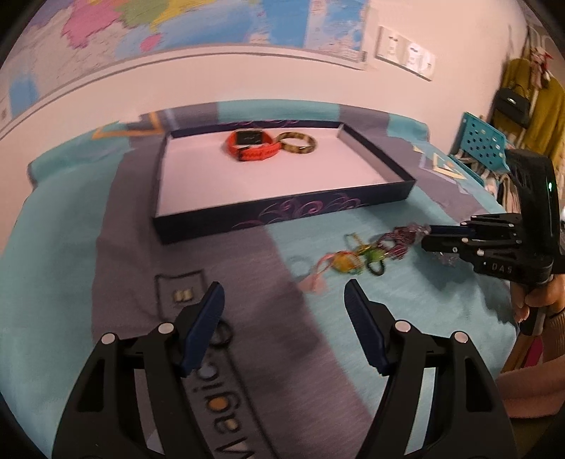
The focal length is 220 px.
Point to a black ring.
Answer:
[220, 333]

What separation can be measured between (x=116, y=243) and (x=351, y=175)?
0.288 m

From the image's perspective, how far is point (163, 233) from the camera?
0.157 meters

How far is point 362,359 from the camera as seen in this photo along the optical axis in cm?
12.1

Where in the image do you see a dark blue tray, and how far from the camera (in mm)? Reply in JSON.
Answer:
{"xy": [282, 211], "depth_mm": 191}

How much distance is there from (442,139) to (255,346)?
928 millimetres

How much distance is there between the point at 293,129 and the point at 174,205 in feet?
0.751

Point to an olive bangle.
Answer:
(297,143)

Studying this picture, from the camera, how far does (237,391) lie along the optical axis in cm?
10.0

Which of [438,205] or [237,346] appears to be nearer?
[237,346]

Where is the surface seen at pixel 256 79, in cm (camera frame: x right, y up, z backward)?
(-5.1, 27.2, -32.7)

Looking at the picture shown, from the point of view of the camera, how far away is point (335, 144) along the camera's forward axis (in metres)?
0.343

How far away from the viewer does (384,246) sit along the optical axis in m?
0.191

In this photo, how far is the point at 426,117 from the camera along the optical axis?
1.737 feet

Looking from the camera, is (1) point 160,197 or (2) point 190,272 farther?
(1) point 160,197

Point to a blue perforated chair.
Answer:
(484, 145)

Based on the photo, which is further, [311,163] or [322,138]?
[322,138]

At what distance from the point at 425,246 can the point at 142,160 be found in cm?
37.2

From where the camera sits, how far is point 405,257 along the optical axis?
0.189m

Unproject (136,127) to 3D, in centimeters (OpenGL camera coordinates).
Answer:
(-25.4, 17.4, -28.0)

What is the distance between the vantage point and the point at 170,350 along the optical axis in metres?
0.061

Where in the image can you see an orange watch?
[252, 145]
